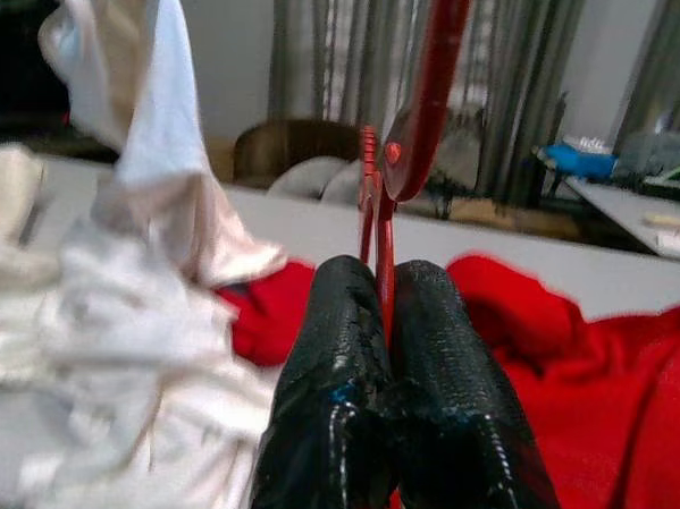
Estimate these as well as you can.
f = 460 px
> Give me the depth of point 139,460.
28.6 centimetres
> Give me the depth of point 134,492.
26.8 centimetres
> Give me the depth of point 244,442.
30.8 centimetres
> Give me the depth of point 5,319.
36.9 centimetres
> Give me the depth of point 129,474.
27.8 centimetres
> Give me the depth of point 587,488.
22.0 centimetres
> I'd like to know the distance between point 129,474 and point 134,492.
1.4 centimetres
